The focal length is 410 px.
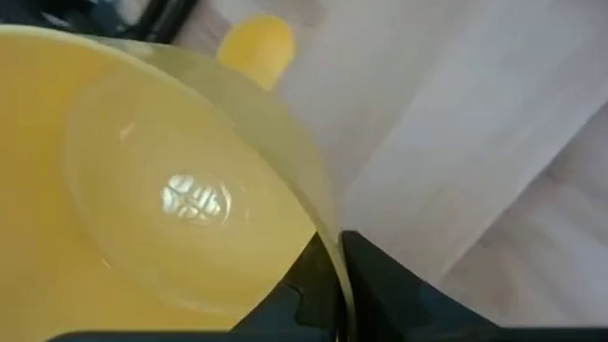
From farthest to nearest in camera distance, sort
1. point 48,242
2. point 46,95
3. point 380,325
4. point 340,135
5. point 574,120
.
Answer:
point 340,135
point 574,120
point 48,242
point 46,95
point 380,325

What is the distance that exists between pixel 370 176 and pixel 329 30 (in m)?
0.121

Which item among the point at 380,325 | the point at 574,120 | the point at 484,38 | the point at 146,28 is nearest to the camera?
the point at 380,325

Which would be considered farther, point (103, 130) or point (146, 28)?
point (146, 28)

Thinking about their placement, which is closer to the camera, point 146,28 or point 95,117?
point 95,117

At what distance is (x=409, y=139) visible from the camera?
283 mm

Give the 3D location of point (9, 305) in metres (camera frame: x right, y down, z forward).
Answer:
(-0.094, 0.043, 0.126)

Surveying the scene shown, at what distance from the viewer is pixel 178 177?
0.448 feet

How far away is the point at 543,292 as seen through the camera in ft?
1.174

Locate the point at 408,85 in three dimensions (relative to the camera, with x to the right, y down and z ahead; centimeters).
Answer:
(7.4, -6.0, 28.7)

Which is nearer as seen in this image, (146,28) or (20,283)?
(20,283)

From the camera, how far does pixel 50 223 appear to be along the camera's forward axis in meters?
0.139

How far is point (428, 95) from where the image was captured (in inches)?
11.00

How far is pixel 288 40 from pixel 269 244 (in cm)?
40.9

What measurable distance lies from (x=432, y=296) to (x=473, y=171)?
0.212m

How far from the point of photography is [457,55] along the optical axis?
271 millimetres

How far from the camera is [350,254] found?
90 millimetres

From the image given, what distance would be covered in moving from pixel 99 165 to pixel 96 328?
55 millimetres

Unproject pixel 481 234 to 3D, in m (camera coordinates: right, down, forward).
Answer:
(0.111, 0.040, 0.255)

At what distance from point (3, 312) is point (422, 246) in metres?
0.228

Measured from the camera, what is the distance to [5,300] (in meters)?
0.126

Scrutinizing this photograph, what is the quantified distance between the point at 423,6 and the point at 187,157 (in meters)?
0.224

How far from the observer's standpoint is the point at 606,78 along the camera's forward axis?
0.229 meters
